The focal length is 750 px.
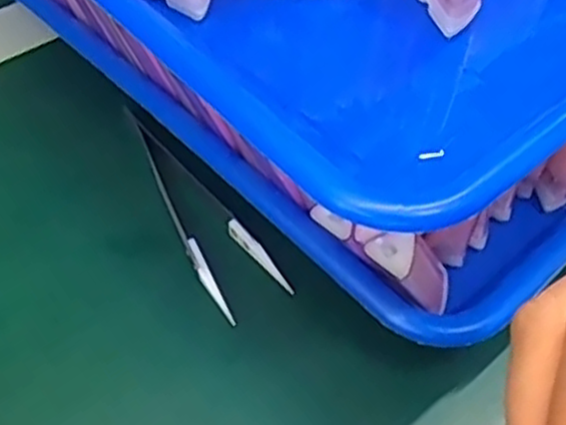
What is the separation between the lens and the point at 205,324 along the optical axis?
11.27 inches

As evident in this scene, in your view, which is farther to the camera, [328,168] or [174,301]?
[174,301]

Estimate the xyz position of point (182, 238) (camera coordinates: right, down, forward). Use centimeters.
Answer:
(-4.0, 1.0, 30.6)

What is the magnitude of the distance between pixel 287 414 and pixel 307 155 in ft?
0.351

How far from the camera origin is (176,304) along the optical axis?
292 millimetres

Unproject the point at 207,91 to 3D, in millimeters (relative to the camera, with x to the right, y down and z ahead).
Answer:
(-22, -35, 218)

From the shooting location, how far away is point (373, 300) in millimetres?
265

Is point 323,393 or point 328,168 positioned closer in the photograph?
point 328,168

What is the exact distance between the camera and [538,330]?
0.150 m

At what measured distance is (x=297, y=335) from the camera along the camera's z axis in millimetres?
282

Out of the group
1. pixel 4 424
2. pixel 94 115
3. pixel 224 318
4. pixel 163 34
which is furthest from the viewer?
pixel 94 115

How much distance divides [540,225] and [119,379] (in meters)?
0.184

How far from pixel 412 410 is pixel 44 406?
0.419 ft

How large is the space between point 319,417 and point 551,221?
13.5cm

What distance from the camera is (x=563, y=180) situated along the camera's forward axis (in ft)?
1.025

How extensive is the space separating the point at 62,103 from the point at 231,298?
0.145m

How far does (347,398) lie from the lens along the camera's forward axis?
0.873 ft

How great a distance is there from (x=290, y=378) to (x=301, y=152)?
0.340 ft

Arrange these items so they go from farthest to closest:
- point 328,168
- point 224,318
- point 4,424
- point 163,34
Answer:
1. point 224,318
2. point 4,424
3. point 163,34
4. point 328,168

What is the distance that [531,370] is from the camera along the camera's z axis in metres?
0.148

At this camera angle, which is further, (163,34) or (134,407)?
(134,407)

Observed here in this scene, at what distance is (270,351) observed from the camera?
0.913ft

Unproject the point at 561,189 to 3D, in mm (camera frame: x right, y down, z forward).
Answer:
(117, -10, 313)
